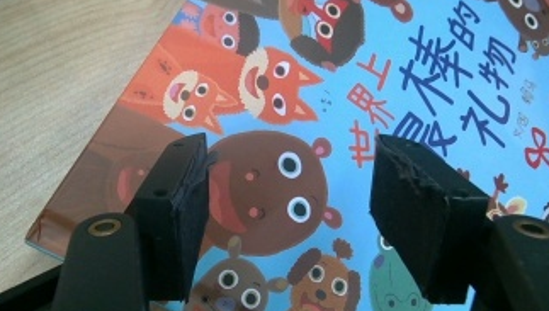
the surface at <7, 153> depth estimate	11.6 cm
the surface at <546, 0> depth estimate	22.1 cm
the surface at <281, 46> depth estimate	14.2 cm
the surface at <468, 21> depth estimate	18.9 cm
